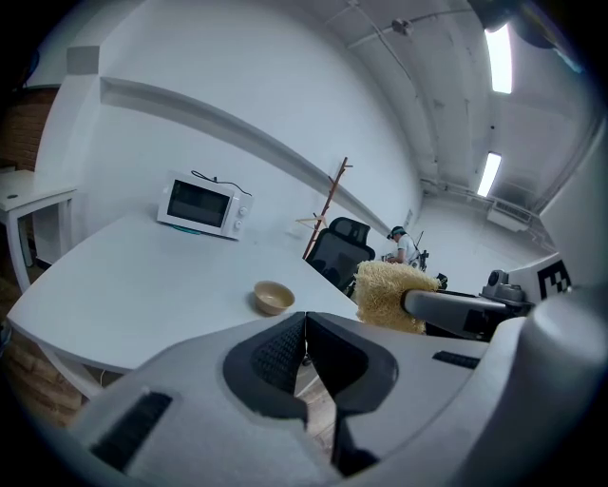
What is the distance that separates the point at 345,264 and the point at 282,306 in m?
0.707

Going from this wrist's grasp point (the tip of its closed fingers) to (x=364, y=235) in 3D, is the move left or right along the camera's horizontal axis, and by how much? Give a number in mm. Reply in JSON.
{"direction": "right", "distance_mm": 418}

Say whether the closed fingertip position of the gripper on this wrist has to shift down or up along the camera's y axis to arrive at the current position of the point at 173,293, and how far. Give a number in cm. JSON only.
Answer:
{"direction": "down", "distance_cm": 6.6}

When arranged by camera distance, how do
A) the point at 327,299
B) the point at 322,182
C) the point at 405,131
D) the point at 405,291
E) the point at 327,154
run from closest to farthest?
1. the point at 405,291
2. the point at 327,299
3. the point at 327,154
4. the point at 322,182
5. the point at 405,131

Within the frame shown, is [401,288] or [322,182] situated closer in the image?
[401,288]

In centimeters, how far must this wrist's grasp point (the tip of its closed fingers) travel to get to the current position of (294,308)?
34.5

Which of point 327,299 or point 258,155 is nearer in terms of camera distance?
point 327,299

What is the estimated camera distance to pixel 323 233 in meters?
1.237

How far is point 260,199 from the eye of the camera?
1196 millimetres

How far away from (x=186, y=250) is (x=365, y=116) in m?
2.109

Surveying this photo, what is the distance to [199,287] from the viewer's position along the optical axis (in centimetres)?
32.6

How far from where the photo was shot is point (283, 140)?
0.984m

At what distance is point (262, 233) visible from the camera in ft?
4.330

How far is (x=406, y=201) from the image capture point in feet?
8.372

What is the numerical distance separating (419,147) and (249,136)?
2.898m

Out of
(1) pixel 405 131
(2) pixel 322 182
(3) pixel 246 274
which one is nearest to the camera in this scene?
(3) pixel 246 274

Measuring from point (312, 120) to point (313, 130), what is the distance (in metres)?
0.096

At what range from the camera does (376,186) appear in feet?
5.983

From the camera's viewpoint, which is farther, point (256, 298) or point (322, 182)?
point (322, 182)

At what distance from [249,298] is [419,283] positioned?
1.308ft

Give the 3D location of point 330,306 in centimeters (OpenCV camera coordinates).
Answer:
(9.9, 23.9, 50.5)

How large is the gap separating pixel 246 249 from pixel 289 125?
102.5cm

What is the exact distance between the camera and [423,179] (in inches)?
106.72

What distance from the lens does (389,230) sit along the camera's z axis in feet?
8.313

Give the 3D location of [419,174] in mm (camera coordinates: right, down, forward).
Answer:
(2698, -1591, 2624)

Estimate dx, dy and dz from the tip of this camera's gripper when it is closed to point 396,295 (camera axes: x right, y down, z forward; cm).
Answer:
(8.4, -0.1, 1.3)

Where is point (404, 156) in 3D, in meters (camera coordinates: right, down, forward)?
(1.790, -1.537, 2.019)
